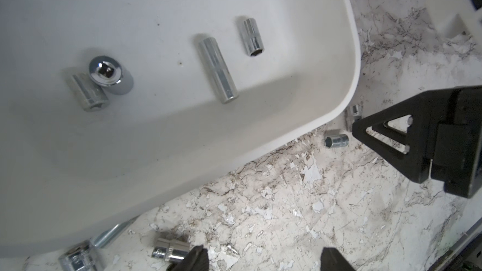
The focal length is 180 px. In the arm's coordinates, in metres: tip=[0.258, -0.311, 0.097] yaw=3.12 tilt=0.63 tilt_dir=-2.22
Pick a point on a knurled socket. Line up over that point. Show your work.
Knurled socket: at (172, 252)
Spot straight below the gripper: (227, 210)
Offset right in the picture ≈ -0.047 m
Offset up in the picture ≈ -0.023 m
Picture right, in the arm's axes = (cos(yaw), sin(yaw)) = (cos(3.12), sin(3.12)) = (-1.000, 0.022)
Picture up, in the arm's axes = (-sin(yaw), cos(yaw)) = (-0.022, -1.000)
Move = offset right × picture right + offset up × picture up = -0.047 × (-1.000, 0.022) + (-0.023) × (-0.022, -1.000) = (0.048, 0.022) m
Target = tip + move = (0.258, -0.311) + (0.048, 0.022) = (0.306, -0.289) m
Length of the move = √(0.048² + 0.022²) = 0.053 m
Lined up already (within 0.02 m)? 0.053 ≥ 0.02, so no
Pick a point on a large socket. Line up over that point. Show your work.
Large socket: at (80, 264)
Spot straight below the gripper: (227, 210)
Offset right in the picture ≈ -0.103 m
Offset up in the picture ≈ -0.019 m
Picture right, in the arm's axes = (cos(yaw), sin(yaw)) = (cos(3.12), sin(3.12)) = (-1.000, 0.022)
Picture up, in the arm's axes = (-sin(yaw), cos(yaw)) = (-0.022, -1.000)
Move = offset right × picture right + offset up × picture up = -0.103 × (-1.000, 0.022) + (-0.019) × (-0.022, -1.000) = (0.103, 0.017) m
Target = tip + move = (0.258, -0.311) + (0.103, 0.017) = (0.361, -0.294) m
Length of the move = √(0.103² + 0.017²) = 0.104 m
Lined up already (within 0.02 m)? 0.104 ≥ 0.02, so no
